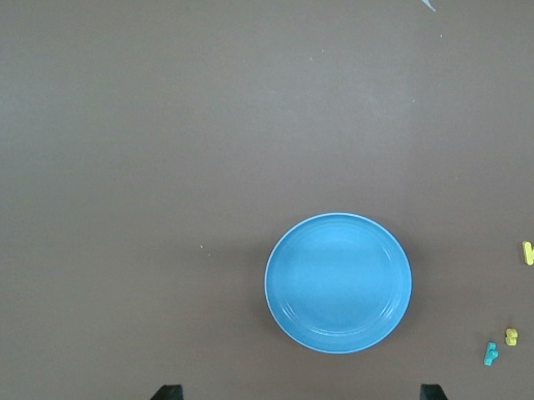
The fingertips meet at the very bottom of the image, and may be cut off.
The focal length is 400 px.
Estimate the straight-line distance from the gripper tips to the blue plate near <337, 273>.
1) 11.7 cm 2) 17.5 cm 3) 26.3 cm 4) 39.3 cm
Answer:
4)
